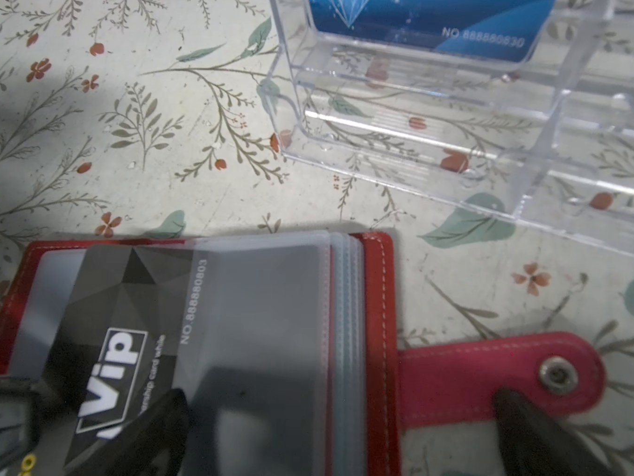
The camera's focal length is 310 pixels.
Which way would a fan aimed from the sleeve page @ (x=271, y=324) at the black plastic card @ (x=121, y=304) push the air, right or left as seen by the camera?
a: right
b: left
b
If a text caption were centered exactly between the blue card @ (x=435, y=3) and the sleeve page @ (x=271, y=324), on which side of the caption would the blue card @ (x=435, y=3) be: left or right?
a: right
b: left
a
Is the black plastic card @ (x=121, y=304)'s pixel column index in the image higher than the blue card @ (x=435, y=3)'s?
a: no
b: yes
a
